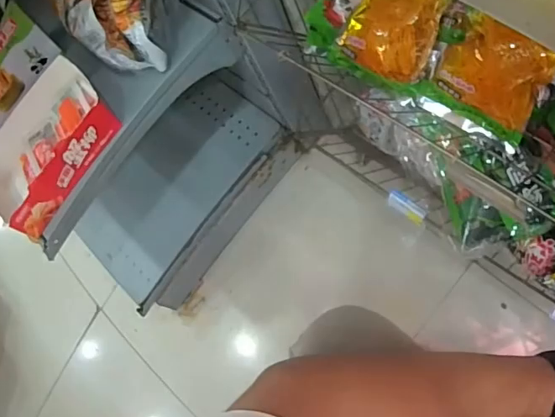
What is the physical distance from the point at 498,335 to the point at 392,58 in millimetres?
571

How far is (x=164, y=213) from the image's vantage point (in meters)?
1.028

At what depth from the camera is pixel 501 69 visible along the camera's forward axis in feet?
1.740

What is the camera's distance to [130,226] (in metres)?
1.051

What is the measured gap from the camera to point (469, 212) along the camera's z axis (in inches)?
27.58

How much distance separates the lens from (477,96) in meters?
0.567

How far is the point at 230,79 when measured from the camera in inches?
42.84

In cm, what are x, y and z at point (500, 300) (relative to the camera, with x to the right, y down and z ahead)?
(41.1, 17.3, 88.7)

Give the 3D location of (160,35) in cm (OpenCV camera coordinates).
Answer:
(-16.9, -22.4, 65.6)

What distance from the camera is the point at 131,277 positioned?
0.998m

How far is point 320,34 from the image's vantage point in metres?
0.686

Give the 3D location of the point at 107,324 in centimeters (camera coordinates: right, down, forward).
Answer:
(-40.4, 24.7, 112.3)

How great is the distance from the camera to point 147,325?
1.095m
